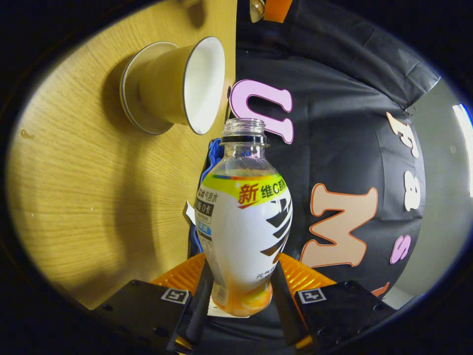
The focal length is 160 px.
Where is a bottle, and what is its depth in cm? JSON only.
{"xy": [243, 203], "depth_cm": 7.5}
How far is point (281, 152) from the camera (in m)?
0.608
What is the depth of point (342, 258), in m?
0.489
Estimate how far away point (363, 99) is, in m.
0.589
